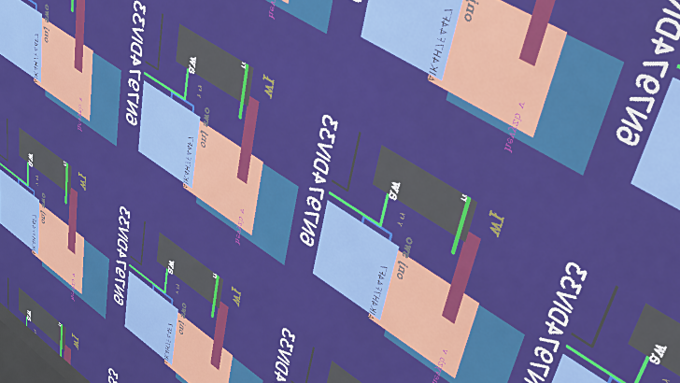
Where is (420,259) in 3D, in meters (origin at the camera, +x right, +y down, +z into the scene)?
(0.021, 0.018, 0.277)

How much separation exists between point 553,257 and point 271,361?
0.391 ft

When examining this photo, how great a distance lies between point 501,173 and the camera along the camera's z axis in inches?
9.84

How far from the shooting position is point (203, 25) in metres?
0.30

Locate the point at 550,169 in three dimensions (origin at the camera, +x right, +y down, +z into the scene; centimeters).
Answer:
(4.8, -0.5, 24.0)

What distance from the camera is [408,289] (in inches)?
11.17

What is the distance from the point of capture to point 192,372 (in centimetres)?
36.7

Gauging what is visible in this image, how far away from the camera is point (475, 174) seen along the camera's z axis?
0.26 meters

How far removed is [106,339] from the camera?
1.308 feet

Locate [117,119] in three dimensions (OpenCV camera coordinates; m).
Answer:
(-0.073, -0.024, 0.345)

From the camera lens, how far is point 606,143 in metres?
0.23

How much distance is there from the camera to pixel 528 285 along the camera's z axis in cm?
25.6

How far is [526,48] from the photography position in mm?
233
